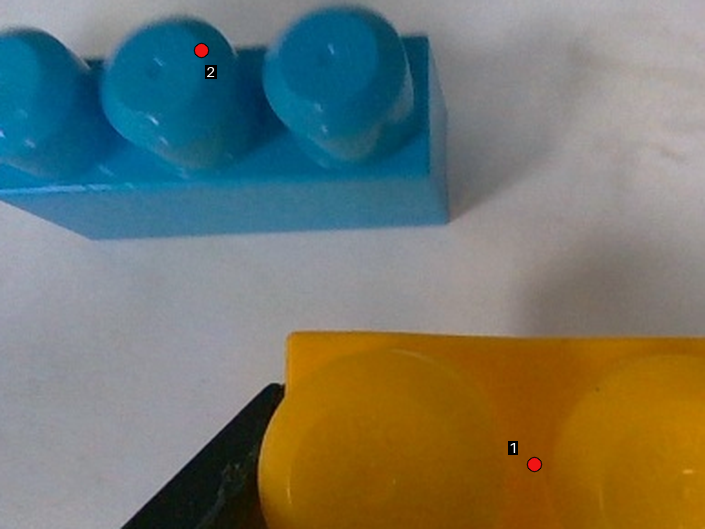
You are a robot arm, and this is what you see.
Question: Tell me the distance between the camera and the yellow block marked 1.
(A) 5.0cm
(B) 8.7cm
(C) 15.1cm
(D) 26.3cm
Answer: B

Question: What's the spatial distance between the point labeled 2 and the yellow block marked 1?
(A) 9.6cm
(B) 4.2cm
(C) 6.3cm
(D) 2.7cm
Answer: A

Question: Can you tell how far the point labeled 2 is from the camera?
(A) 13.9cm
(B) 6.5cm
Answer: A

